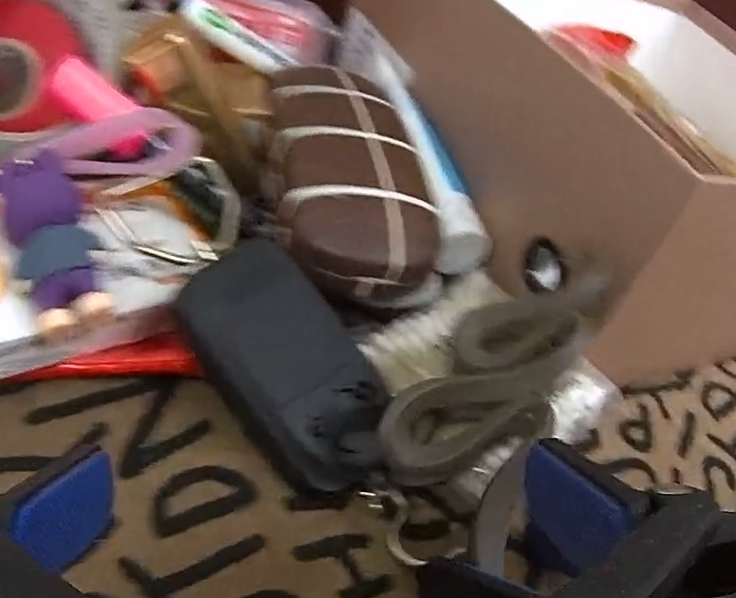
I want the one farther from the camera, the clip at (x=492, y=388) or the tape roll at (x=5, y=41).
Between the tape roll at (x=5, y=41) and the clip at (x=492, y=388), the one that lies farther from the camera is the tape roll.

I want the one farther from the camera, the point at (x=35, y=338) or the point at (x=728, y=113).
Between the point at (x=728, y=113) and the point at (x=35, y=338), the one that lies farther from the camera is the point at (x=728, y=113).

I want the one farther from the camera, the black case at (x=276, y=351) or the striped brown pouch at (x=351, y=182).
Between the striped brown pouch at (x=351, y=182) and the black case at (x=276, y=351), the one that lies farther from the camera is the striped brown pouch.

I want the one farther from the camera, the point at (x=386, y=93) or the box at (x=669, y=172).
Between the box at (x=669, y=172) and the point at (x=386, y=93), the one that lies farther from the camera is the point at (x=386, y=93).

